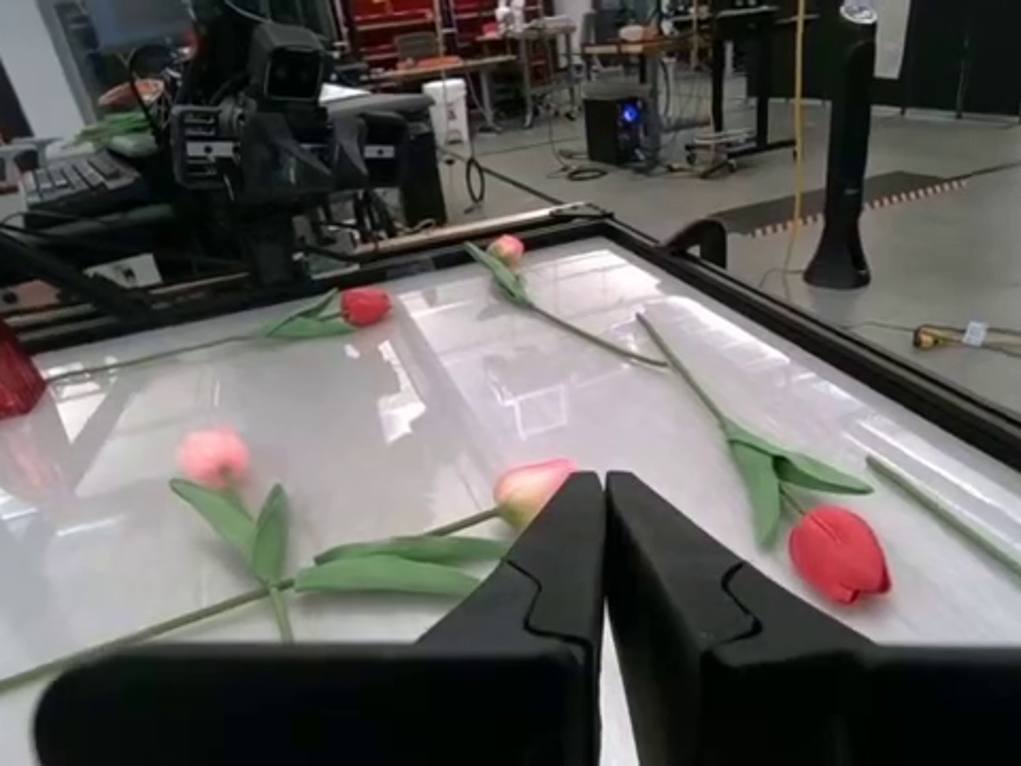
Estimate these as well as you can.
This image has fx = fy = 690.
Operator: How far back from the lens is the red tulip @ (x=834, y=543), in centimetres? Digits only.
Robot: 29.2
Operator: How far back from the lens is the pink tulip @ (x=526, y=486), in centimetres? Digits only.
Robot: 33.8
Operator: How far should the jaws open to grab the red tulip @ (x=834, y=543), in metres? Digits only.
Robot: 0.035
